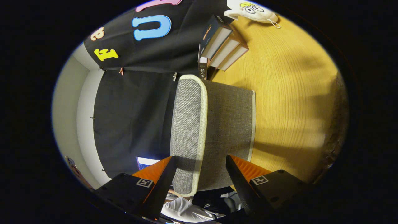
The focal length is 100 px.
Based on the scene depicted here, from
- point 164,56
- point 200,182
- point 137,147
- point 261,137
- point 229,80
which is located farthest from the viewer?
point 137,147

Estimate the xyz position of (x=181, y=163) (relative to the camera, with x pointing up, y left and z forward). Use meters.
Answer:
(-0.084, 0.031, 0.139)

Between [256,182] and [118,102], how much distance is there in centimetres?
129.5

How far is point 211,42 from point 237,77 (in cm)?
15.3

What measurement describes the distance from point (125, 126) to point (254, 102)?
3.886ft

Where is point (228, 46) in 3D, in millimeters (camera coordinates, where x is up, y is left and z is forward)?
(223, -74, 214)

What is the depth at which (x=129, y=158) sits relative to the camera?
0.90 m

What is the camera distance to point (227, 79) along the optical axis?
35.4 centimetres

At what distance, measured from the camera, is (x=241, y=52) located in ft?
0.75

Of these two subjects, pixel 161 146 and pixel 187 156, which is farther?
pixel 161 146

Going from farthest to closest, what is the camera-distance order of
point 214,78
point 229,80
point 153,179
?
1. point 214,78
2. point 229,80
3. point 153,179

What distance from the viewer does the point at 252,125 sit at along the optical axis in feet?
0.69

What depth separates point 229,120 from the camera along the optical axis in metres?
0.18

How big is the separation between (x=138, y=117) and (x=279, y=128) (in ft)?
3.67

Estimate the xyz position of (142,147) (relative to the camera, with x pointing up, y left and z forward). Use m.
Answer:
(-0.394, 0.649, 0.938)

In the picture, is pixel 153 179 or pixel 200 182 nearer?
pixel 153 179

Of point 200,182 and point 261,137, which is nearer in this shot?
point 200,182

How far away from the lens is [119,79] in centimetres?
84.2

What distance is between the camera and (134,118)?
91.6cm

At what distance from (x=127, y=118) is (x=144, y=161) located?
0.55m

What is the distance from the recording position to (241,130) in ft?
0.64

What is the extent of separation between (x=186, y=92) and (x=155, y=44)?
0.81 m

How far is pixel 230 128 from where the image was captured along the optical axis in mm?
184
